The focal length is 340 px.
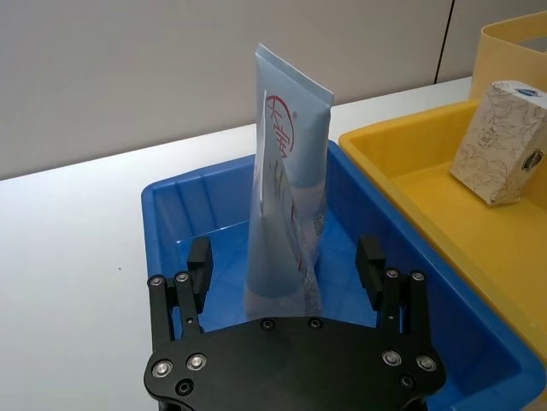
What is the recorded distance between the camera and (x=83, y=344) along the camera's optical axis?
0.257 metres

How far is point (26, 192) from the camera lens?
1.269 ft

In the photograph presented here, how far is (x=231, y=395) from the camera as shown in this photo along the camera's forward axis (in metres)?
0.095

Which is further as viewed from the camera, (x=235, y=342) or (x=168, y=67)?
(x=168, y=67)

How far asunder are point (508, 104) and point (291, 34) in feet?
0.889

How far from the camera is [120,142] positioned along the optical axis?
1.468ft

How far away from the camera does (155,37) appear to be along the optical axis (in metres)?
0.384

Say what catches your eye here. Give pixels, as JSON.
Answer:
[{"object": "labelled tube", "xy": [286, 206]}]

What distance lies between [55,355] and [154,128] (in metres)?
0.296

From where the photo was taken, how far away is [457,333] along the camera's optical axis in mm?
195

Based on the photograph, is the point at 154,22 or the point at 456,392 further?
the point at 154,22

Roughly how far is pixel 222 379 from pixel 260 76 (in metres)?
0.166

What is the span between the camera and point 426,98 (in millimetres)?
523

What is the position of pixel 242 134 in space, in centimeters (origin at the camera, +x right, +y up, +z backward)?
(-4.3, 10.1, -47.4)

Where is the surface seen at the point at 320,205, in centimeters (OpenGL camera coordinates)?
(3.2, 0.0, -22.6)

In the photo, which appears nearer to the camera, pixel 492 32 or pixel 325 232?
pixel 325 232

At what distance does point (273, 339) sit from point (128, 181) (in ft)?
1.139

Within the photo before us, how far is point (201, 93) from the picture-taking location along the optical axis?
44.6 centimetres
